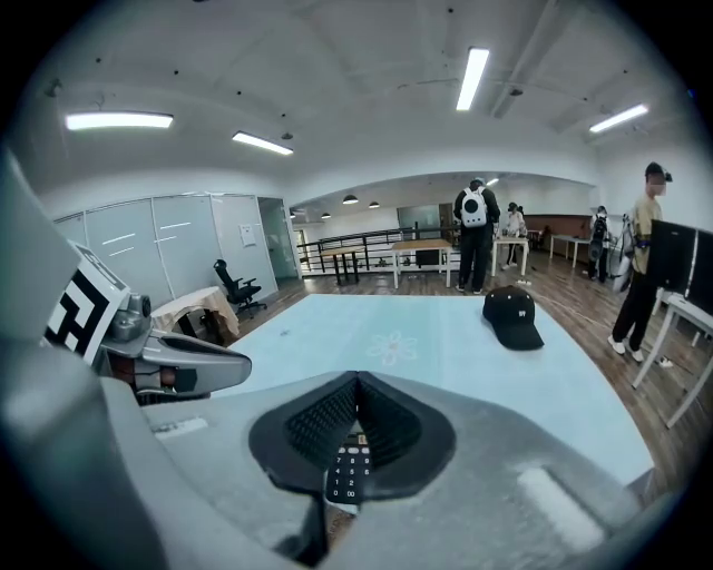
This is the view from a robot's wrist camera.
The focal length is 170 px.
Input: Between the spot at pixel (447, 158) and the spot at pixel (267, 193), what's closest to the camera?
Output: The spot at pixel (447, 158) is closer to the camera.
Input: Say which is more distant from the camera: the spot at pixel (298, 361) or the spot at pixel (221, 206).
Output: I'd go with the spot at pixel (221, 206).
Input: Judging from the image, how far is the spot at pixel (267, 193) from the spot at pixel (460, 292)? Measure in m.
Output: Somewhere around 4.49 meters.
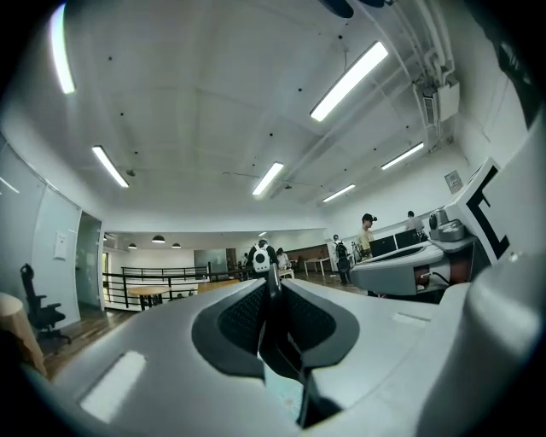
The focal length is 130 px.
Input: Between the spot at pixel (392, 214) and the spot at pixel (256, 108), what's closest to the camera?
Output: The spot at pixel (256, 108) is closer to the camera.
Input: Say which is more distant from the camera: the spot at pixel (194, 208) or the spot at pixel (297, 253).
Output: I'd go with the spot at pixel (297, 253).
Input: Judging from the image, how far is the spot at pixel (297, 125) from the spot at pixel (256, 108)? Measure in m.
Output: Somewhere around 0.86 meters.
